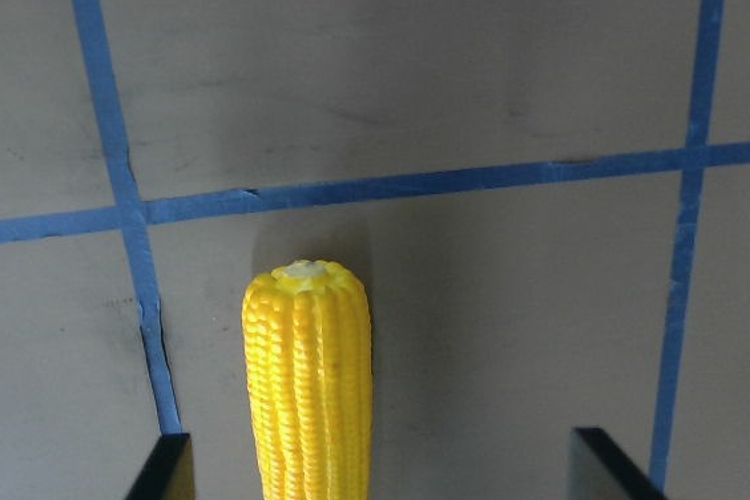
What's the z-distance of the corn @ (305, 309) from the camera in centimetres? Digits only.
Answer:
22.4
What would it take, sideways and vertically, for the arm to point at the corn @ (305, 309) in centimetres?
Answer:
left 2.1, up 2.0
